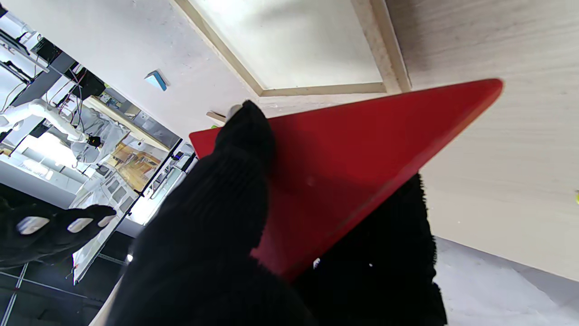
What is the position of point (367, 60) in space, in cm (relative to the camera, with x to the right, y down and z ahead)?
(5.4, -6.8, 15.6)

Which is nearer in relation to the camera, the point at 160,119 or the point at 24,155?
the point at 160,119

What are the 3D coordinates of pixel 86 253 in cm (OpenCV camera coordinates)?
(-145.1, 62.0, 180.4)

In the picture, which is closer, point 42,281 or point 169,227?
point 169,227

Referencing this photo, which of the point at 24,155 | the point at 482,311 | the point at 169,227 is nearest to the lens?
the point at 169,227

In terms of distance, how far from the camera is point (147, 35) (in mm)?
302

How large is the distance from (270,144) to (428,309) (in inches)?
3.47

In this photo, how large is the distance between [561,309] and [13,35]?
2459mm

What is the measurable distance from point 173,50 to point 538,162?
363 mm

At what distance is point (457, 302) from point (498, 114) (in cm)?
35.3

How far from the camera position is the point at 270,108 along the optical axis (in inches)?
11.63

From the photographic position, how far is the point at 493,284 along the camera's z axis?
35.5 cm

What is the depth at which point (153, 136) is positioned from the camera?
205.0 centimetres

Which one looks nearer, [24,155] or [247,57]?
[247,57]

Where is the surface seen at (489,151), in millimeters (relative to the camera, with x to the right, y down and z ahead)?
(145, -13, 171)

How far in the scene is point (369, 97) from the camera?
0.175 m

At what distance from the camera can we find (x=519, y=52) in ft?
0.363

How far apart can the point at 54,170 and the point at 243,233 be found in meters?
5.607

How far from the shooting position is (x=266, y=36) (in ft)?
0.615

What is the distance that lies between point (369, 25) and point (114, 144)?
3.045m

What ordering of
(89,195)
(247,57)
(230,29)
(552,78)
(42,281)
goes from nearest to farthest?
1. (552,78)
2. (230,29)
3. (247,57)
4. (89,195)
5. (42,281)

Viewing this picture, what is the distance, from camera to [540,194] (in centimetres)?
18.1

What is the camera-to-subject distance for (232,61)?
0.773 ft
